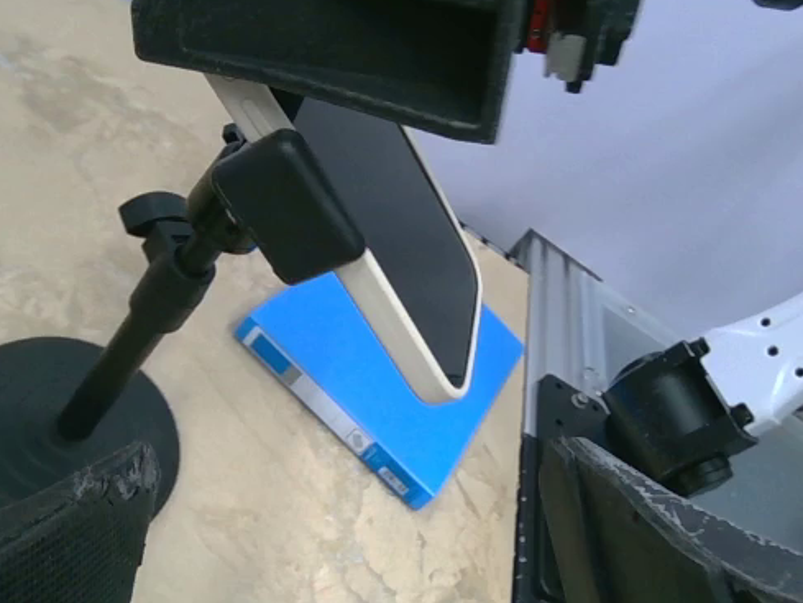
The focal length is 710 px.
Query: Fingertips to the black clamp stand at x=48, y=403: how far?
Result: about 0.246 meters
